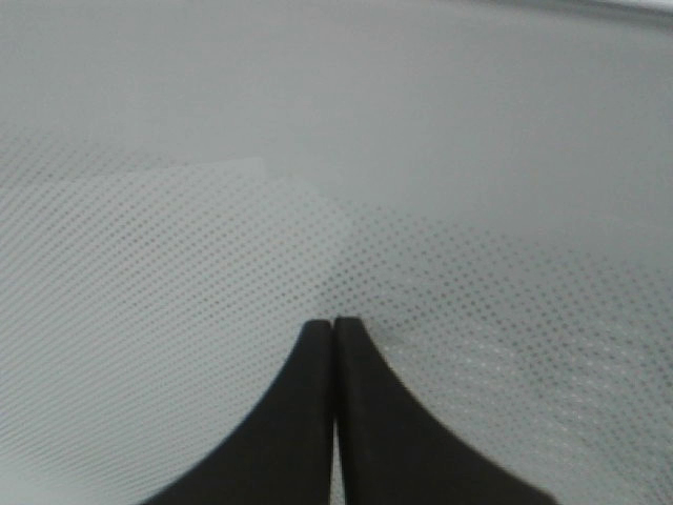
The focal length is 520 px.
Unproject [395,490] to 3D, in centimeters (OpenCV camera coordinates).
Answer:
(0.7, 3.0, 5.9)

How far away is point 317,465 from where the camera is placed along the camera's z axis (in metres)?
0.067

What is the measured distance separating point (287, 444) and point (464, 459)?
2.3 cm

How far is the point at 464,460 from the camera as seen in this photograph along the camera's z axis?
0.066 m

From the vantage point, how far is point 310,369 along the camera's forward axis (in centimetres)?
9.3

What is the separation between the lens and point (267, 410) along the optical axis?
3.20 inches

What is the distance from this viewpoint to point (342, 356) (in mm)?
98

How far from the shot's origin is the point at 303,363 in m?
0.096

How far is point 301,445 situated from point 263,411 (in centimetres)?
1.2

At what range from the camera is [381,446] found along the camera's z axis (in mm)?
70

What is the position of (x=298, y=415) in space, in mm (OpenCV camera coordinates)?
(-6, 28, 79)

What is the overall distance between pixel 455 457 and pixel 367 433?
0.041 ft

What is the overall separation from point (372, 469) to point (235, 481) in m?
0.017

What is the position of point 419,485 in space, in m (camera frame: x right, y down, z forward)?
(0.010, 0.029, 0.060)

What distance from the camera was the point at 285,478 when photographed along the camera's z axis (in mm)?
64

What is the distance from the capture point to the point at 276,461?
68 mm
